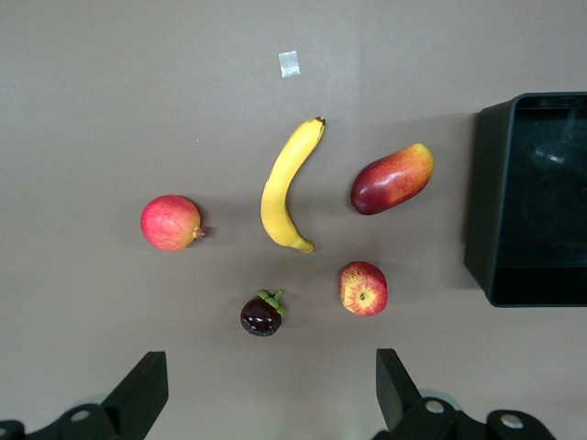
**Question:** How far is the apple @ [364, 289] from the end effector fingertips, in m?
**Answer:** The apple @ [364, 289] is 0.338 m away.

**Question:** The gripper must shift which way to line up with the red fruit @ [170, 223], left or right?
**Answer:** Looks like left.

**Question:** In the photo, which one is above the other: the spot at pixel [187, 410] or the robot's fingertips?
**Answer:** The robot's fingertips appear above the spot at pixel [187, 410] in the photo.

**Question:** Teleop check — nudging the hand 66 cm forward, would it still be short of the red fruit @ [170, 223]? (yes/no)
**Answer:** No

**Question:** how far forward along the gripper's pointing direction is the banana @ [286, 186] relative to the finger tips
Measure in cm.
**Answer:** Roughly 32.1 cm ahead of the tips.

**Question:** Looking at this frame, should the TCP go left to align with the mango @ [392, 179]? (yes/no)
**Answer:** No

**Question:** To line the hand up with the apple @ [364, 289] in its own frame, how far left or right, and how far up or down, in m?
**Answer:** To center the apple @ [364, 289] on the tool axis, the gripper moves 0.103 m right and 0.055 m down.

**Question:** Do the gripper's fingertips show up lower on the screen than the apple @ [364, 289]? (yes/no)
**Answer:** Yes.

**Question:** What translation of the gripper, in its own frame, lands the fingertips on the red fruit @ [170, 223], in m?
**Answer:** It's 0.154 m left, 0.037 m up and 0.301 m forward.

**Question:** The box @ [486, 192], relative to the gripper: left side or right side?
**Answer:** From what I can see, right.

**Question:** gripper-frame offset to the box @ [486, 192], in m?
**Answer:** Using the gripper's own axes, the move from the fingertips to the box @ [486, 192] is 0.247 m right, 0.076 m up and 0.285 m forward.

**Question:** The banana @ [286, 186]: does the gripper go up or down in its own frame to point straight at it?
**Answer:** In the gripper frame, pointing straight at the banana @ [286, 186] requires the gripper to move up.

